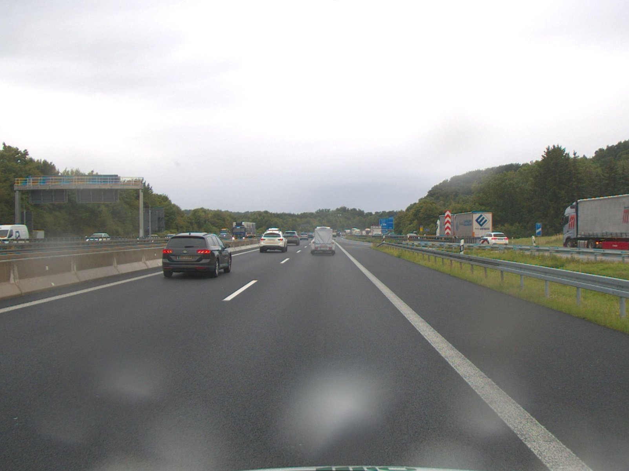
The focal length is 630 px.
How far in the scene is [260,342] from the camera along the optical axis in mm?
8848

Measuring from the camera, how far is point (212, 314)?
11909 mm

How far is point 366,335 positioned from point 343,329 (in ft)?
1.54

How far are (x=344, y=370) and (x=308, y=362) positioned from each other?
2.19ft

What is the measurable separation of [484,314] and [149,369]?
23.0ft

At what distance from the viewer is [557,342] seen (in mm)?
9065

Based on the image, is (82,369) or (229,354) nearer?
(82,369)

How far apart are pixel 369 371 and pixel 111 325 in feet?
16.7

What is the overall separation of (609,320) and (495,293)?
212 inches

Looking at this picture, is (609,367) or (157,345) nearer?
(609,367)

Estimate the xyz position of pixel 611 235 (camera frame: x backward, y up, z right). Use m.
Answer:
(-45.98, 0.01, 21.81)

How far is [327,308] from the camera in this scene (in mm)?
12976

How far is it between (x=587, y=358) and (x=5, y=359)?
23.6 ft

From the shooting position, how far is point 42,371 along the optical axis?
7.03 metres

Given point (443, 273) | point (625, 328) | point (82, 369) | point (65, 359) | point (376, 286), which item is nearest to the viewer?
point (82, 369)

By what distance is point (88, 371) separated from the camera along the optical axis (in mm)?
6841

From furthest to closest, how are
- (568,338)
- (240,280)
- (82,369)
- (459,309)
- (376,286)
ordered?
(240,280), (376,286), (459,309), (568,338), (82,369)

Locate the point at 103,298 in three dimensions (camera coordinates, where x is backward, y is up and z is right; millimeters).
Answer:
(-14610, -1374, -4789)

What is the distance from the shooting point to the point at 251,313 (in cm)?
1215

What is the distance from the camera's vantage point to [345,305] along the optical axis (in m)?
13.6

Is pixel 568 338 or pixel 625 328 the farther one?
pixel 625 328

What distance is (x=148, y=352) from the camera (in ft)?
26.6

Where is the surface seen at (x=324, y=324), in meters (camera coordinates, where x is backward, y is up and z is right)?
(-10.66, -1.43, 0.16)
